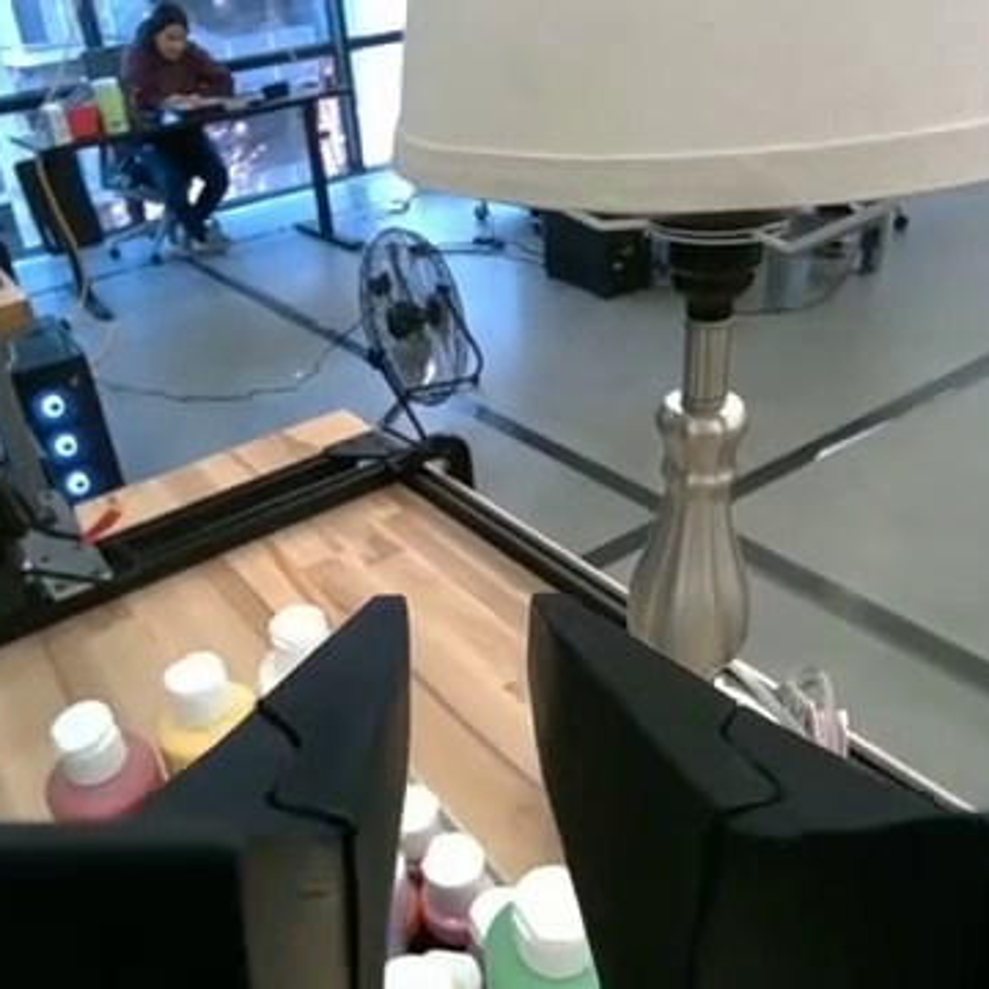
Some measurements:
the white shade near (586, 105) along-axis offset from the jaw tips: 6.8in
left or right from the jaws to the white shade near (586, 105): right
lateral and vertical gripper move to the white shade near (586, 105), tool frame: 1.6in to the right, then 2.7in up
